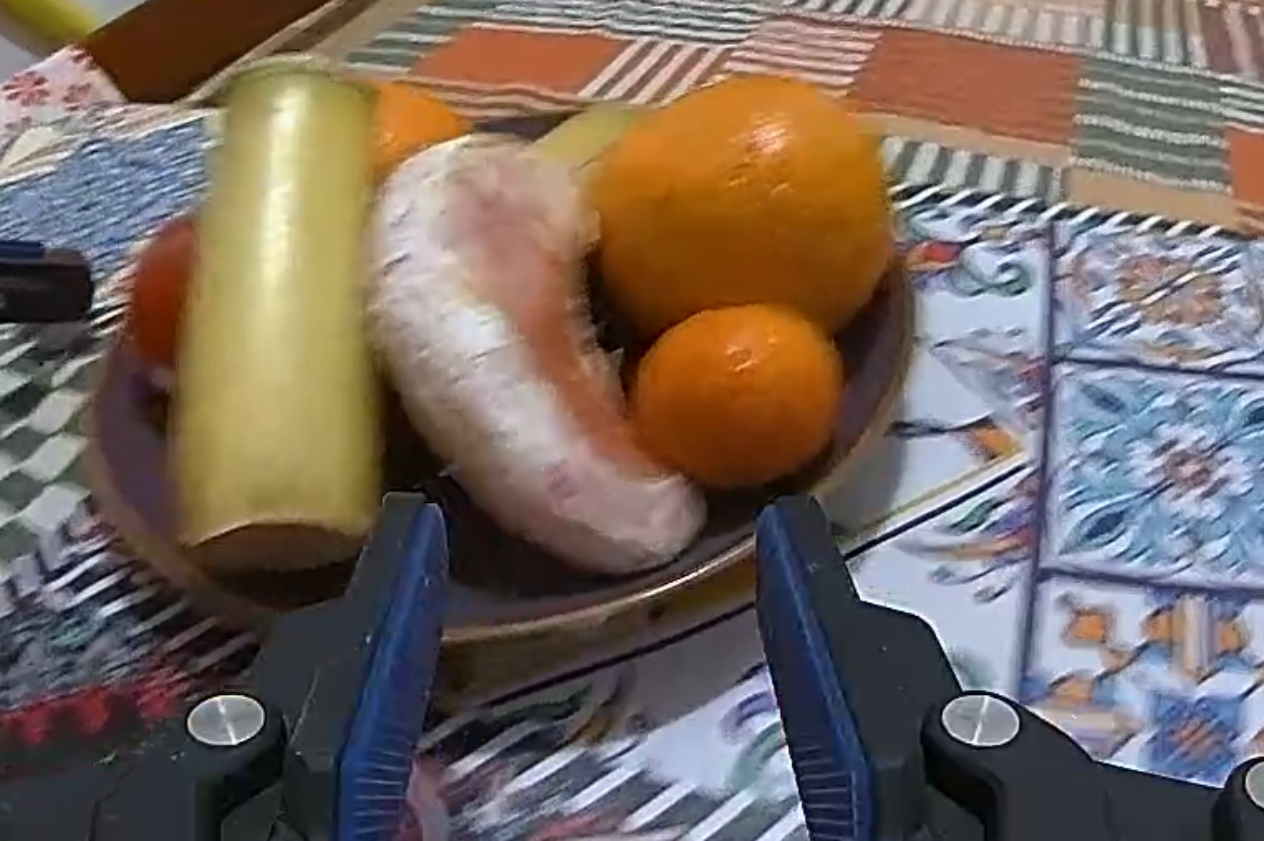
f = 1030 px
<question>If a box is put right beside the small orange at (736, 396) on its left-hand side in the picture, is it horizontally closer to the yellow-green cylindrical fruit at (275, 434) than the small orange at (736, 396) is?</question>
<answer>yes</answer>
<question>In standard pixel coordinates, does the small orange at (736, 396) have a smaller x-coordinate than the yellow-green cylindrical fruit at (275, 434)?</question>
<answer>no</answer>
